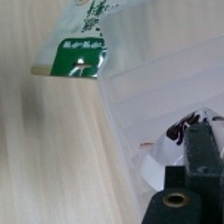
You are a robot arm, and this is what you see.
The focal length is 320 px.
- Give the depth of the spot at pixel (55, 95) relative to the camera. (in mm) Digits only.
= 360
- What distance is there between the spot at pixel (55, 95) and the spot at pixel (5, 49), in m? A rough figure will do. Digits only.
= 0.11
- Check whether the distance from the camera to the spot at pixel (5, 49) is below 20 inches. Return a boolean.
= True
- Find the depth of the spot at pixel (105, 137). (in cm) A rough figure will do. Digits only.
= 31
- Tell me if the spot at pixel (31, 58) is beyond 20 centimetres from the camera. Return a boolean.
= True
